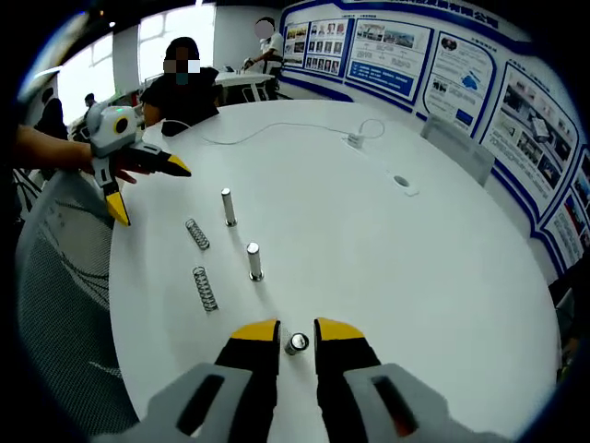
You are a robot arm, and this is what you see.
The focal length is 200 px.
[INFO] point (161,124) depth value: 0.55 meters
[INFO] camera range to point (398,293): 0.22 meters
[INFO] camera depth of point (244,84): 1.76 meters
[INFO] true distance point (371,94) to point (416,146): 2.03 meters
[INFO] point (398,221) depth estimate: 0.31 meters
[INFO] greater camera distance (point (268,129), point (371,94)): point (371,94)
